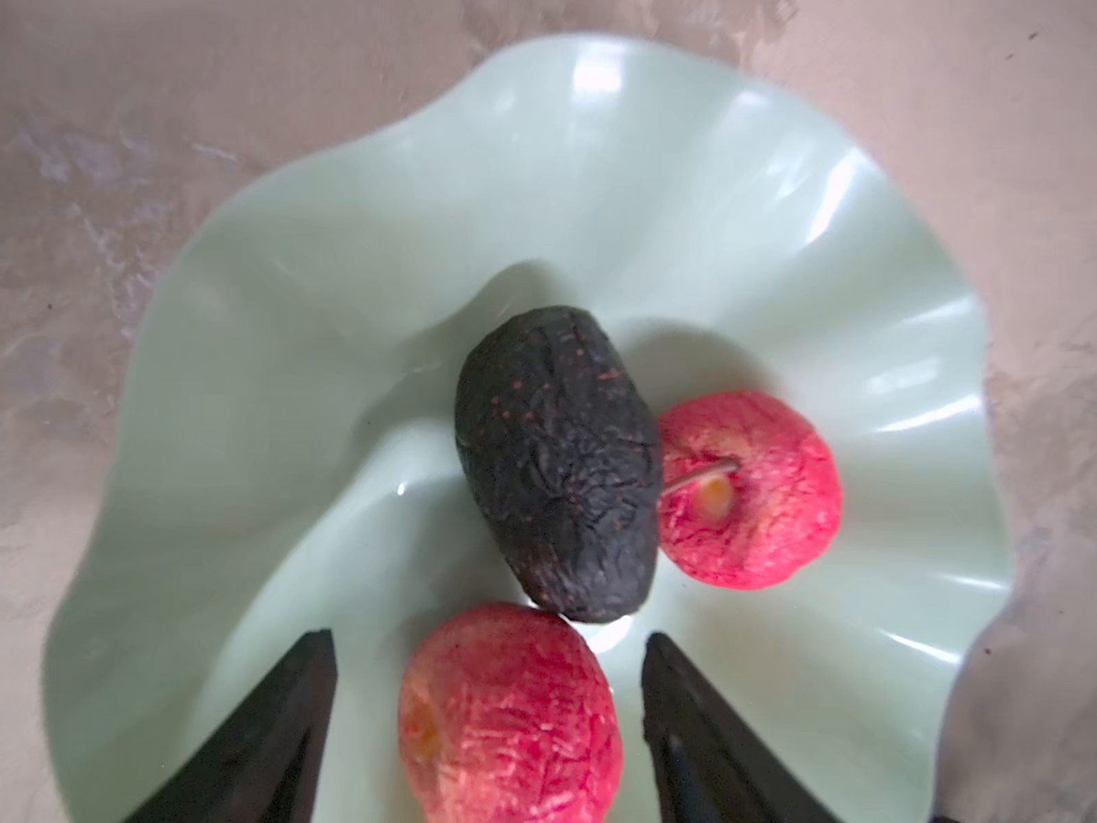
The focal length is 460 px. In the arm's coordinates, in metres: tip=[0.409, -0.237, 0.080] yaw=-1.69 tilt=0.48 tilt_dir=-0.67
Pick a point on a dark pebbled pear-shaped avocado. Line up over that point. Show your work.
Dark pebbled pear-shaped avocado: at (558, 438)
Where the gripper would land: (435, 556)
Gap right in the picture ≈ 0.022 m
Gap up in the picture ≈ 0.042 m
Picture right, in the arm's axes = (cos(yaw), sin(yaw)) = (cos(-1.69), sin(-1.69)) = (-0.119, -0.993)
Picture up, in the arm's axes = (-sin(yaw), cos(yaw)) = (0.993, -0.119)
Move = gap right · picture right + gap up · picture up = 0.022 · (-0.119, -0.993) + 0.042 · (0.993, -0.119) = (0.039, -0.027) m
New position = tip + move = (0.409, -0.237) + (0.039, -0.027) = (0.448, -0.264) m
Distance to move = √(0.039² + (-0.027)²) = 0.047 m
Already lined up (within 0.02 m)? 0.047 ≥ 0.02, so no
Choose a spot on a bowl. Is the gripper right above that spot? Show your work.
Bowl: at (613, 178)
Where the gripper would land: (435, 556)
Gap right in the picture ≈ 0.034 m
Gap up in the picture ≈ 0.098 m
Picture right, in the arm's axes = (cos(yaw), sin(yaw)) = (cos(-1.69), sin(-1.69)) = (-0.119, -0.993)
Picture up, in the arm's axes = (-sin(yaw), cos(yaw)) = (0.993, -0.119)
Move = gap right · picture right + gap up · picture up = 0.034 · (-0.119, -0.993) + 0.098 · (0.993, -0.119) = (0.093, -0.045) m
New position = tip + move = (0.409, -0.237) + (0.093, -0.045) = (0.502, -0.282) m
Distance to move = √(0.093² + (-0.045)²) = 0.103 m
Lined up (within 0.02 m)? 0.103 ≥ 0.02, so no
